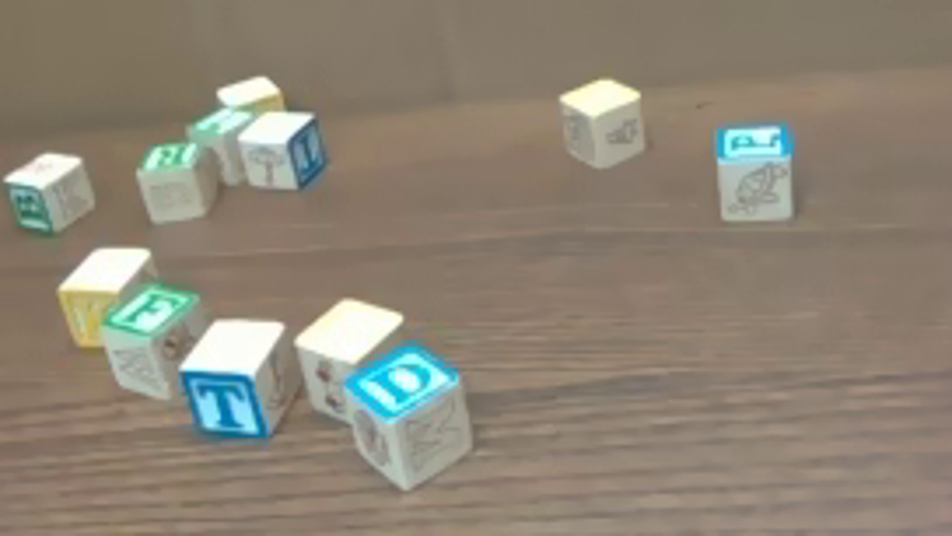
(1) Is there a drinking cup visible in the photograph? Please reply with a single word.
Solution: No
(2) Check whether the width of the blue end block at pixel (414,415) is under 0.9 in.
Solution: nope
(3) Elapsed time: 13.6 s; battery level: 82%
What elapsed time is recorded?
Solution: The recorded elapsed time is 13.6 s.
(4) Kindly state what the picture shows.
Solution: The picture shows several alphabet blocks with coloured and pale faces spread over a brown wood-grain surface.
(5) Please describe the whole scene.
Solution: A number of alphabet blocks are scattered in loose groups across a brown wood-grain surface. The blocks have pale sides with line drawings or letters, and some faces are coloured blue, green or yellow. A plain, dull brownish-grey area lies behind the surface, and the image is somewhat blurry.
